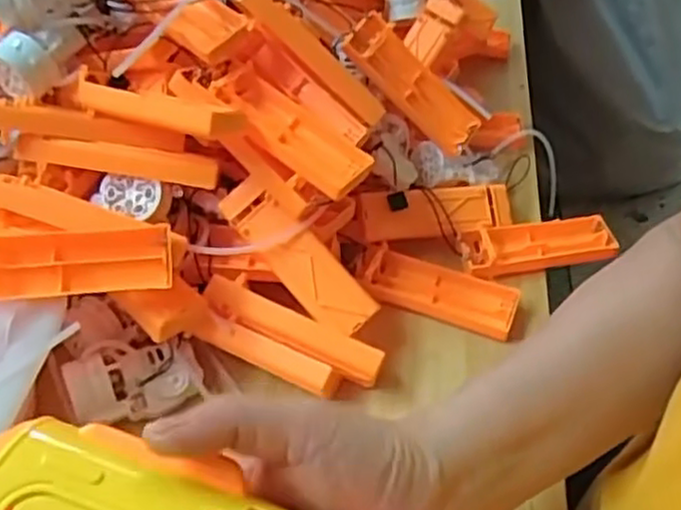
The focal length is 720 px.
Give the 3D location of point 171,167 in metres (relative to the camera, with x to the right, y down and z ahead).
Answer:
(-0.096, -0.051, 0.424)

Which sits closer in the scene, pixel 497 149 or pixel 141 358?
pixel 141 358

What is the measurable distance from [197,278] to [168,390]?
0.068 metres

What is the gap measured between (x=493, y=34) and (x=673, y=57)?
0.765 m

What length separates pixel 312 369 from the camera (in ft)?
1.350

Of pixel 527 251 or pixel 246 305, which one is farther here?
pixel 527 251

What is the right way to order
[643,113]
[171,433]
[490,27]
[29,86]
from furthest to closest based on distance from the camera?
1. [643,113]
2. [490,27]
3. [29,86]
4. [171,433]

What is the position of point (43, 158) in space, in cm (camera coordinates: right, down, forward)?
(-16.4, -5.5, 41.7)

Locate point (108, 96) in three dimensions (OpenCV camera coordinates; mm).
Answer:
(-127, -88, 405)

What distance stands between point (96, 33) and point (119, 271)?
0.151 meters

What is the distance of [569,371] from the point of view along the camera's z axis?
0.326m

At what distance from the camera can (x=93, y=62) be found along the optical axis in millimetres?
423

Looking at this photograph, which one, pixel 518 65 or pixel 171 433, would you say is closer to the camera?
pixel 171 433

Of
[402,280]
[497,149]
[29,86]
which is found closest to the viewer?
[29,86]

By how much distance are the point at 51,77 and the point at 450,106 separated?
0.817 ft

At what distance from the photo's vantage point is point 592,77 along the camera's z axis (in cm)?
118.5

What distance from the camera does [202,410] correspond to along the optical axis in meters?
0.251

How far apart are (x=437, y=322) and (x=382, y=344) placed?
39mm

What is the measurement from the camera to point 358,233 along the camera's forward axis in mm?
476

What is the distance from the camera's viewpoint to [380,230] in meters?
0.474

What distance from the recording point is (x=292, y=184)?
1.336 feet

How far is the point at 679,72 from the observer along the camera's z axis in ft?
4.125

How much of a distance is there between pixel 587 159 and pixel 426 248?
0.917 meters
